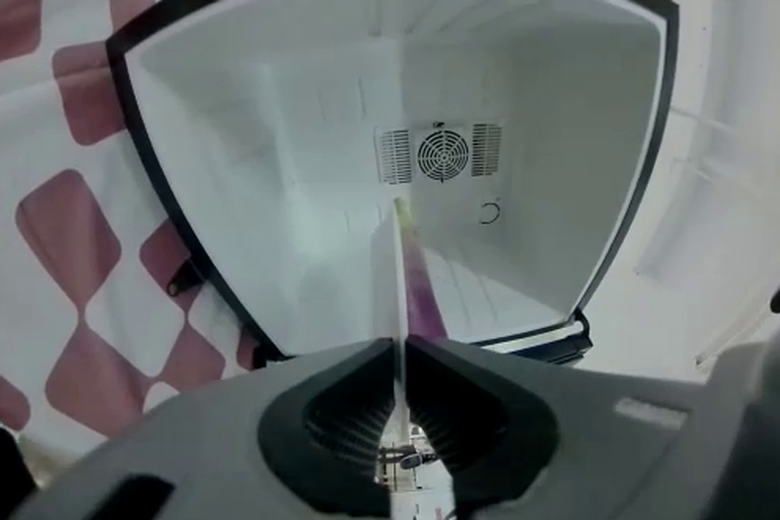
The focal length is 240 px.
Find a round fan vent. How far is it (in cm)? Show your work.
Position in the image: (443, 155)
Edge pixels: (432, 176), (454, 131)
Size in the image = sqrt((454 - 432)**2 + (176 - 131)**2) = 50 px
Actual size ~ 8.3 cm
Depth = focal length * actual size / size in the image = 240 * 8.3 / 50 = 39.8 cm
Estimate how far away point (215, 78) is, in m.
0.197
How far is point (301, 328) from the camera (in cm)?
33.3
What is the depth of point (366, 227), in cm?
45.6
